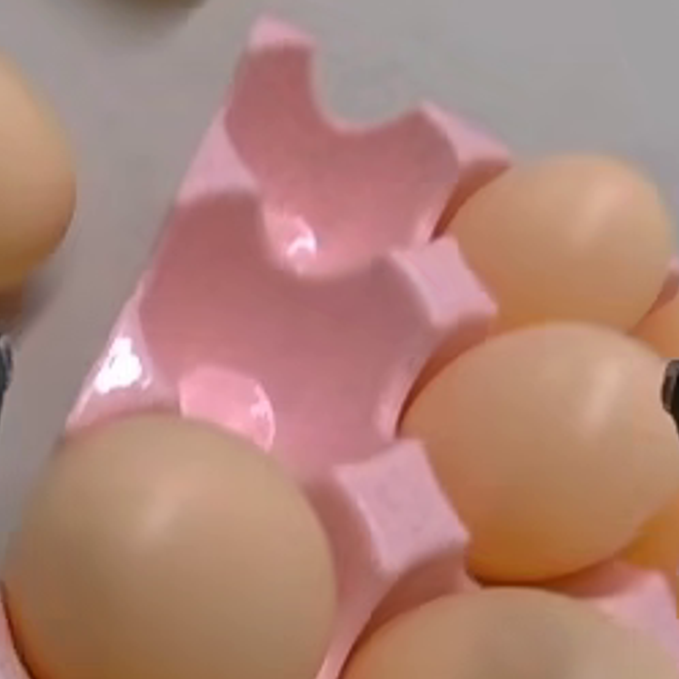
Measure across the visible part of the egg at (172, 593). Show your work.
Physical span: about 4.0 cm
Edges: (22, 518), (315, 664)
Span in pixels = sqrt((315 - 22)^2 + (664 - 518)^2) = 327 px
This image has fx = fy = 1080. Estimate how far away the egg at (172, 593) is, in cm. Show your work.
Depth = focal length * physical span / span in pixels = 1080 * 4.0 / 327 = 13.2 cm
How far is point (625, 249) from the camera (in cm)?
20.0
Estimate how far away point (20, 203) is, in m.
0.160
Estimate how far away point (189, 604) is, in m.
0.122
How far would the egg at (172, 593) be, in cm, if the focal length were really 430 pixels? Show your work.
Depth = focal length * physical span / span in pixels = 430 * 4.0 / 327 = 5.3 cm
